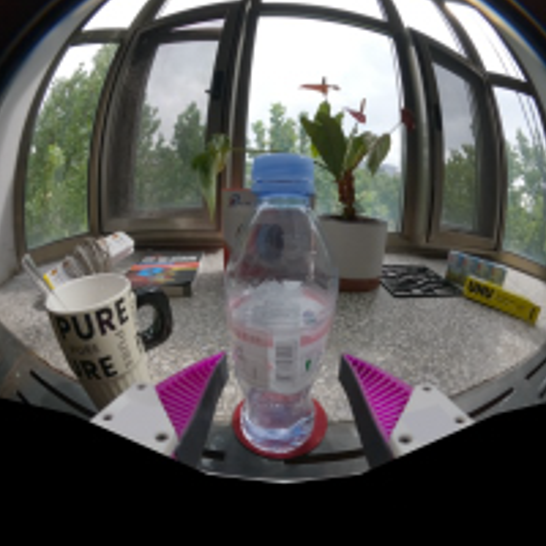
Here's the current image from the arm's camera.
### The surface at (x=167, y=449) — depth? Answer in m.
0.059 m

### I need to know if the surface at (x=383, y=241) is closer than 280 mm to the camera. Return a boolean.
False

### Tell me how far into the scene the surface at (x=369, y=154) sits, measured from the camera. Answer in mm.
488 mm

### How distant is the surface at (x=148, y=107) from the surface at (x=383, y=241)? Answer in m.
0.967 m

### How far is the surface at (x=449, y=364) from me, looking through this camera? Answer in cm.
24.7 cm

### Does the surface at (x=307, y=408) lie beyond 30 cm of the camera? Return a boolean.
False

